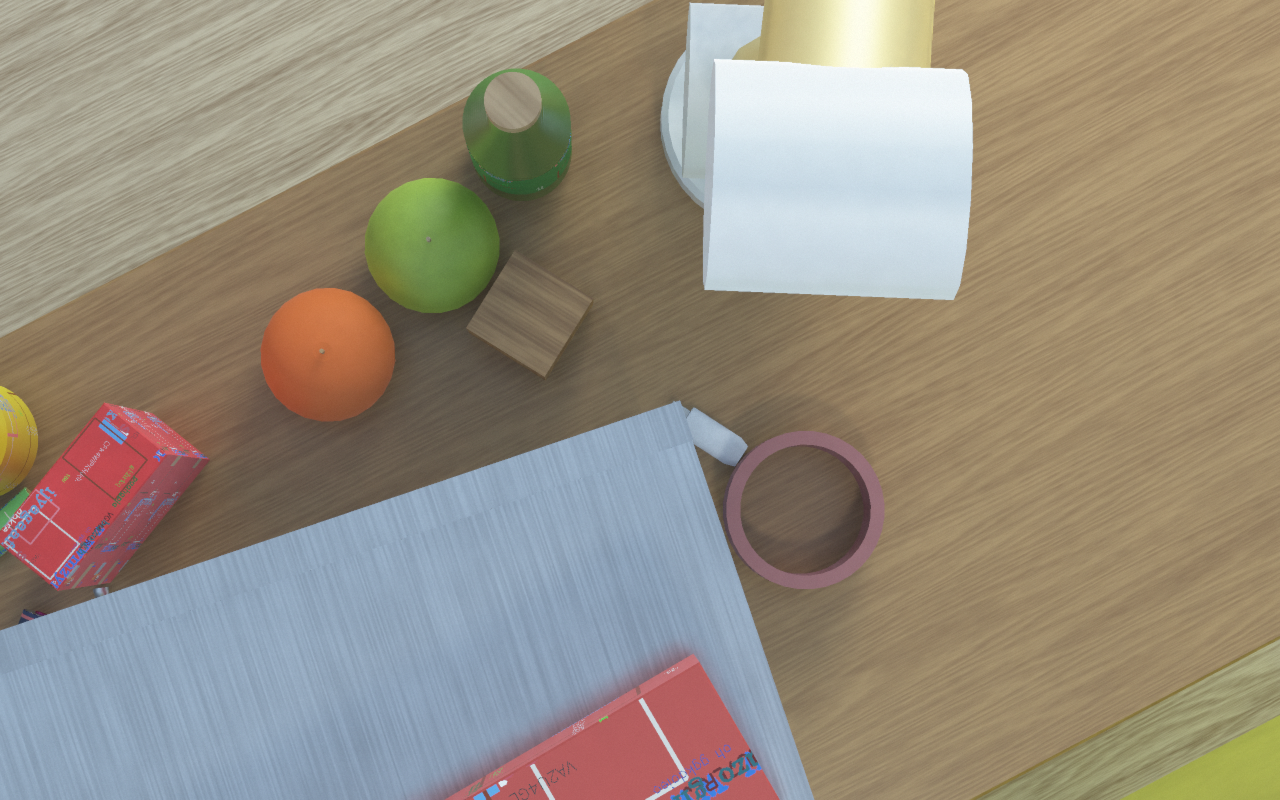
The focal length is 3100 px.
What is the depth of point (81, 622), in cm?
125.0
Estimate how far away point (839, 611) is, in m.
1.84
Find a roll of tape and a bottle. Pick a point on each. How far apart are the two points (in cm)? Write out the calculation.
Roll of tape: pixel (869, 510), depth ≈ 180.6 cm
Bottle: pixel (518, 134), depth ≈ 164.7 cm
Gap in the image plane ≈ 28.5 cm
Depth gap = 180.6 − 164.7 = 15.9 cm
Total distance = √(gap in the image plane² + depth gap²) = √(28.5² + 15.9²) = 32.6 cm
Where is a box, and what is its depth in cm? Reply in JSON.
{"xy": [102, 498], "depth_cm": 165.4}
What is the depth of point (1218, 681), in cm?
258.9
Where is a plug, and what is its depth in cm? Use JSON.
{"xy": [714, 437], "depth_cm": 183.6}
